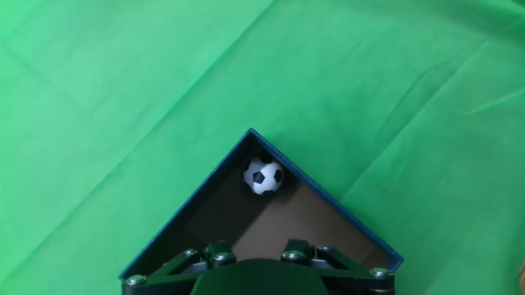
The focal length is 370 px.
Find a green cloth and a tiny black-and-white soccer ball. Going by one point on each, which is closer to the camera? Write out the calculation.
Green cloth: pixel (376, 83), depth ≈ 35.7 cm
Tiny black-and-white soccer ball: pixel (263, 172), depth ≈ 30.9 cm
Depths: 30.9 < 35.7
Answer: tiny black-and-white soccer ball
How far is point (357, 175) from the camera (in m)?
0.346
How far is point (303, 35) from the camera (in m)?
0.367
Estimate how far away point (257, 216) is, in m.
0.340
